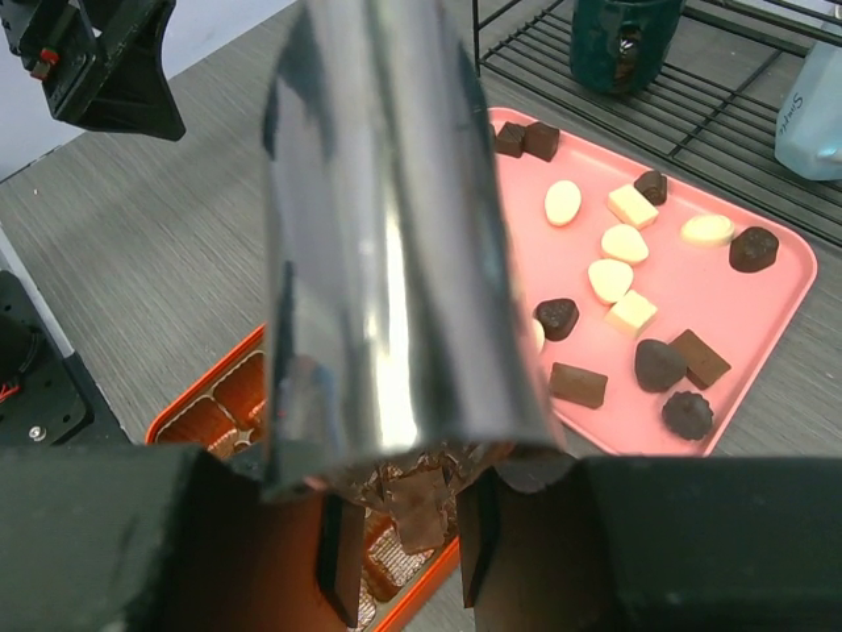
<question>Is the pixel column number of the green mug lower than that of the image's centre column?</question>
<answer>no</answer>
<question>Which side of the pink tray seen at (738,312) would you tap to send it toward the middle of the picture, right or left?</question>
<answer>right</answer>
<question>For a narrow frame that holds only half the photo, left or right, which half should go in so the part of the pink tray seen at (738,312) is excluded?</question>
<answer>left</answer>
